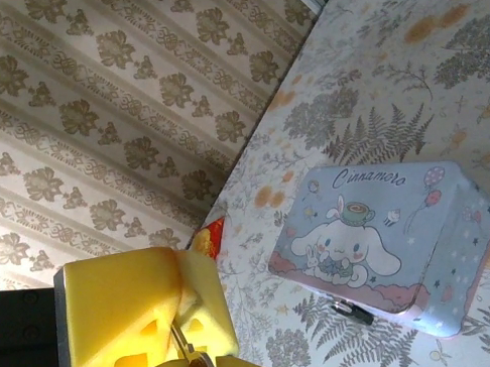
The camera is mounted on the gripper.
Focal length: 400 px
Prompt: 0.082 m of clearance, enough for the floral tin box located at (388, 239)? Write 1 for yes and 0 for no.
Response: 0

